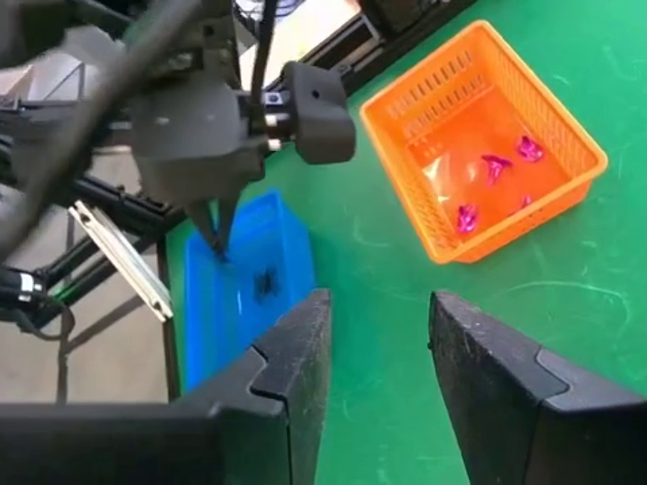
[request] Is the hand placed to the right of the blue tray located at <245, 290>? Return a boolean.
[reply] true
[request] Horizontal position check: is the blue tray located at <245, 290> right or left of the orange tray located at <452, 115> in the image?
[reply] left
[request] Is a 0.14m forward movement of the gripper going to undershoot the blue tray located at <245, 290> with the fingertips? Return a boolean.
[reply] true
[request] For reaching the orange tray located at <452, 115>, does the blue tray located at <245, 290> go up or down in the picture?
[reply] up
